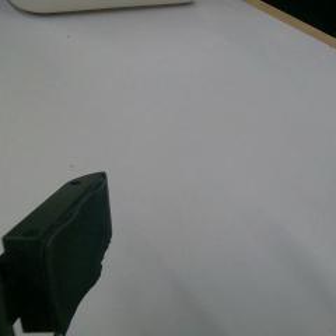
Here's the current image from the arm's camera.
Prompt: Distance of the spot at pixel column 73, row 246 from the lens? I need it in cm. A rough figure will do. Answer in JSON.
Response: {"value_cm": 7}

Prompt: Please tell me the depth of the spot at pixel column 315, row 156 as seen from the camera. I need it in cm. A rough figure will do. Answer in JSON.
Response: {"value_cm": 22}

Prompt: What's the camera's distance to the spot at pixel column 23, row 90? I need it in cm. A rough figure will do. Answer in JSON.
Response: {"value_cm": 25}

